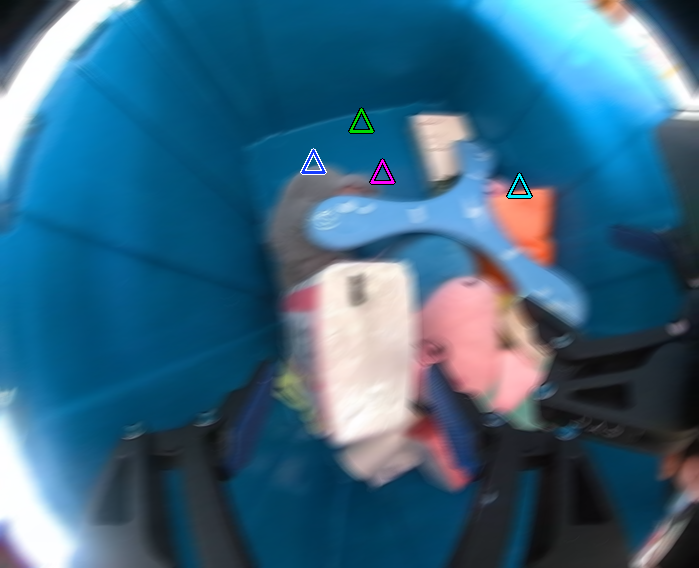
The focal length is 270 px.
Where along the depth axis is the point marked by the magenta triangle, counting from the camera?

From where the picture was taken, the point marked by the magenta triangle is about 285 mm away.

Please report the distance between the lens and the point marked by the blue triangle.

Relative to the camera, the point marked by the blue triangle sits at a depth of 289 mm.

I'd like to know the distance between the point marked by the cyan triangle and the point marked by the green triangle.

The vector from the point marked by the cyan triangle to the point marked by the green triangle has a length of 206 mm.

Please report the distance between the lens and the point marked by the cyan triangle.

Along the camera's viewing axis, the point marked by the cyan triangle is 226 mm out.

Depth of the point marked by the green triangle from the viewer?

The point marked by the green triangle is at a depth of 291 mm.

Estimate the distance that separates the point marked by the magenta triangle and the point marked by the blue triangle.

The vector from the point marked by the magenta triangle to the point marked by the blue triangle has a length of 83 mm.

